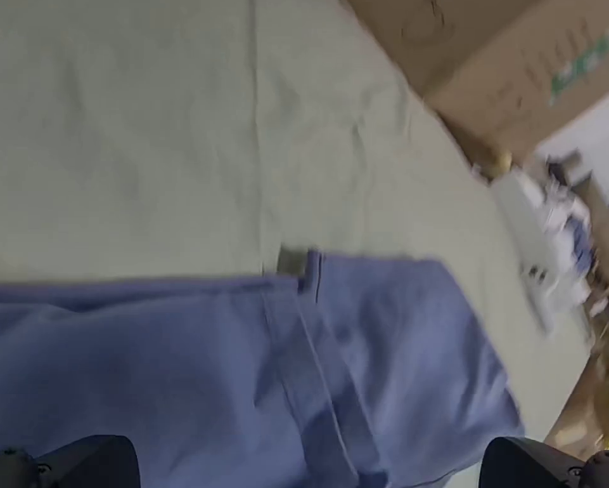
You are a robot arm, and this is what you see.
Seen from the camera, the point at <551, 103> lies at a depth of 72.5 centimeters.
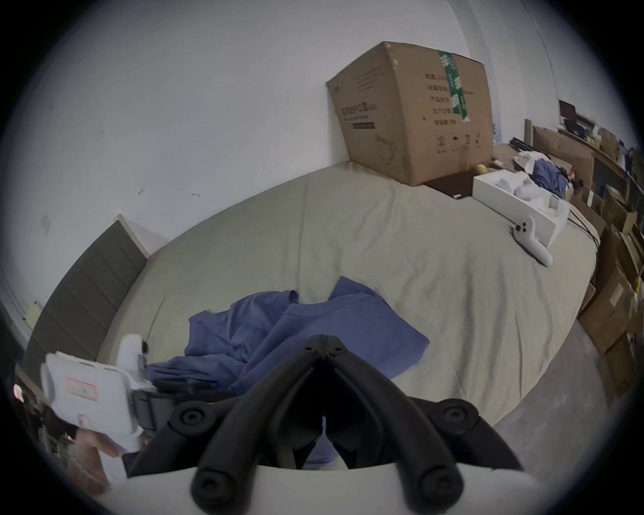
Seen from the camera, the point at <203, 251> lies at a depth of 64.2 centimeters.
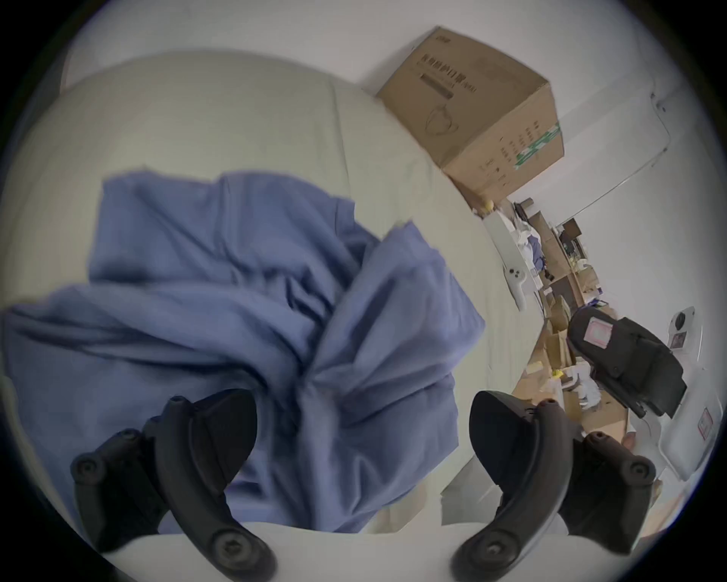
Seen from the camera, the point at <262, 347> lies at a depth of 11.9 centimeters.
